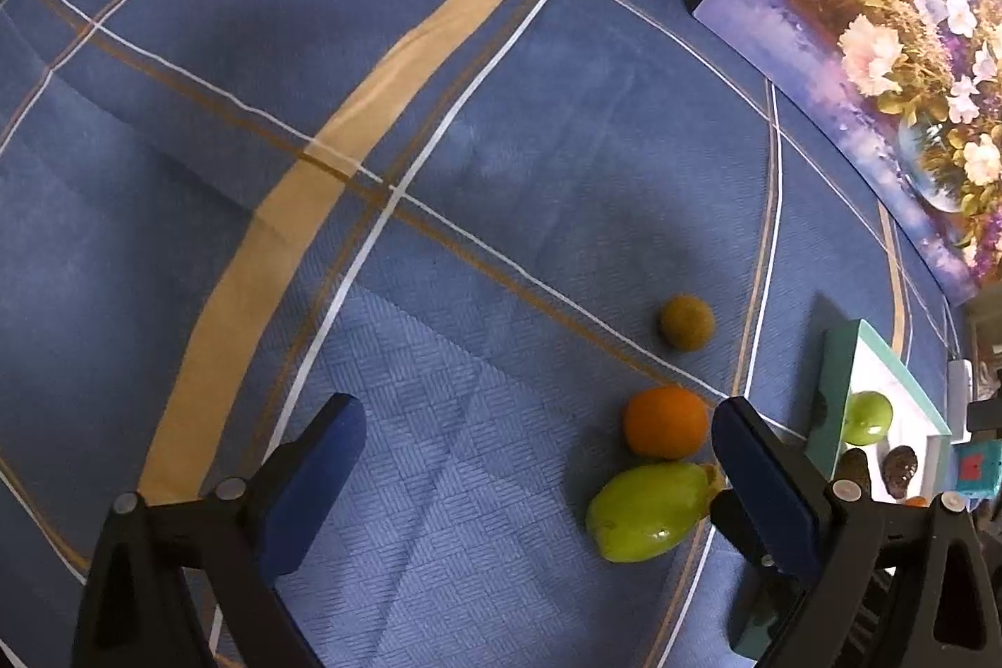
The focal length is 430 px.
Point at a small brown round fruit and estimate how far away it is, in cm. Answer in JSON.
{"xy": [688, 324], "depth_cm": 18.3}
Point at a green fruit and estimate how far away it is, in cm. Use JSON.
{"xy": [644, 511], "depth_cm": 13.6}
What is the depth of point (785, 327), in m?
0.23
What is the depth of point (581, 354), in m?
0.18
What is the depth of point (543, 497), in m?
0.15
